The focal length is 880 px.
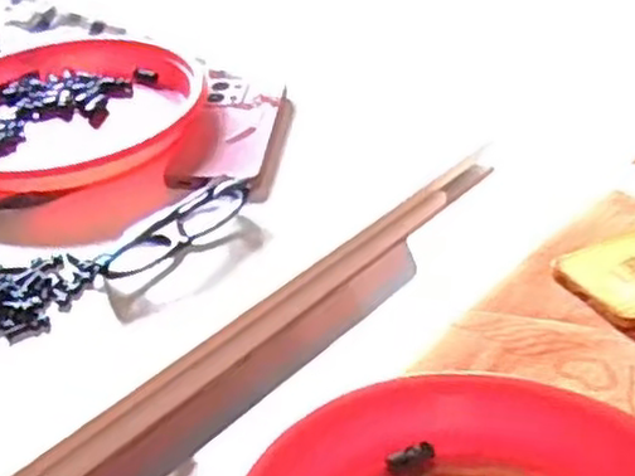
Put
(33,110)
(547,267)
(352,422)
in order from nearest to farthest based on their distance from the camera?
1. (352,422)
2. (547,267)
3. (33,110)

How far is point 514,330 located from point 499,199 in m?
0.295

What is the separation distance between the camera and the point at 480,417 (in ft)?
1.628

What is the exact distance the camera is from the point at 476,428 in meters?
0.495

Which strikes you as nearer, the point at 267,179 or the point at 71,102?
the point at 267,179

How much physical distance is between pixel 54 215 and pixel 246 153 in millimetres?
161

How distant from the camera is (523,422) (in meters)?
0.495

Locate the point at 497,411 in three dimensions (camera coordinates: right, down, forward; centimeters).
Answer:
(9.8, 9.6, 49.8)

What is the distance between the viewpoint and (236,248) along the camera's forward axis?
0.622 m

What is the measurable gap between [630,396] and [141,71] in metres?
0.530

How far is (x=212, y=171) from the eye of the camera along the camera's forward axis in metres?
0.695

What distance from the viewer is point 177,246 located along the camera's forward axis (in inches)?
24.42

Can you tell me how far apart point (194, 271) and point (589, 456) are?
0.274m

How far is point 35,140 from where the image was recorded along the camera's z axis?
758 millimetres

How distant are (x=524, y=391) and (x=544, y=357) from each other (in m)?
0.072

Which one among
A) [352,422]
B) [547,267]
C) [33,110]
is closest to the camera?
[352,422]

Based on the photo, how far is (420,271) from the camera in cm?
86.7

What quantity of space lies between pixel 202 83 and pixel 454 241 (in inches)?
11.07

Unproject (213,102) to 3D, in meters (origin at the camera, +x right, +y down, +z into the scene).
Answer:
(-0.092, -0.118, 0.770)

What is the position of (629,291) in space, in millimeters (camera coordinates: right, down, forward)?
(203, 36, 609)

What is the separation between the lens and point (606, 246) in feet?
2.129

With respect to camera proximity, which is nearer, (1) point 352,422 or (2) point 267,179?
(1) point 352,422

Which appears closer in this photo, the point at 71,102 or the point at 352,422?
the point at 352,422
